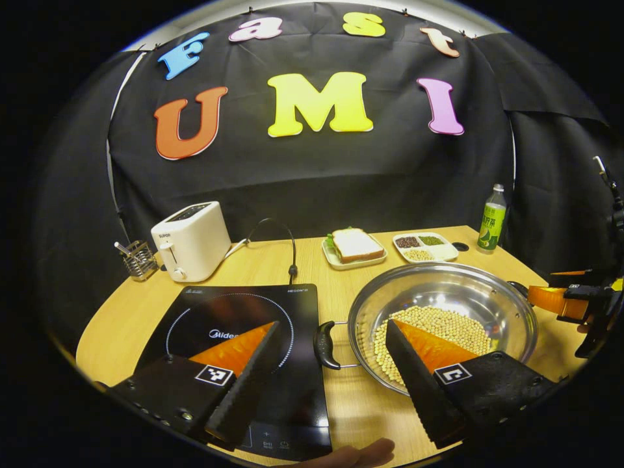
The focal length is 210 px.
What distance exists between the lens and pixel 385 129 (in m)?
0.568

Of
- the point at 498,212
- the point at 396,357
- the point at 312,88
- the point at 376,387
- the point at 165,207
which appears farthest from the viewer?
the point at 165,207

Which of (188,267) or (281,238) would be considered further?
(281,238)

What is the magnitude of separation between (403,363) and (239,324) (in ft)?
0.724

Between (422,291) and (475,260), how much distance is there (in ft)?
0.770

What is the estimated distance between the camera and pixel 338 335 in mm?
259

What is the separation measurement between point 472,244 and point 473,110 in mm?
643

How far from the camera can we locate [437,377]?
57 millimetres

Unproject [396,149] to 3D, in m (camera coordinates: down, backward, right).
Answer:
(-0.319, -0.588, 0.267)

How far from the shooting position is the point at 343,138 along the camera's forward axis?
0.590m

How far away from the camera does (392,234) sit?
1.845 feet

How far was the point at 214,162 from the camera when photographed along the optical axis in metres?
0.607

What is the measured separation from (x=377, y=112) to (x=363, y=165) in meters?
0.224

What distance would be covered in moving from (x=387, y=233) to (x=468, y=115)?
0.662 meters

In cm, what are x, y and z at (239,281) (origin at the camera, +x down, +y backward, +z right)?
(11.6, -42.9, -16.2)

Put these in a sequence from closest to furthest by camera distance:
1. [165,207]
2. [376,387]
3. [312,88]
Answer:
1. [376,387]
2. [312,88]
3. [165,207]

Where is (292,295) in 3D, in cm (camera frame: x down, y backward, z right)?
(10.6, -30.5, -3.2)

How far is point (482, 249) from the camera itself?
0.391 m

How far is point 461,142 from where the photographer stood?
56.1 centimetres

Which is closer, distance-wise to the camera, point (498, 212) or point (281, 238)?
point (498, 212)

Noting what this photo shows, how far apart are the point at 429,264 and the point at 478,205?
627 millimetres

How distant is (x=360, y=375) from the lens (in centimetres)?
18.3

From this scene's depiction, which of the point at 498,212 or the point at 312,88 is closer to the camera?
the point at 498,212
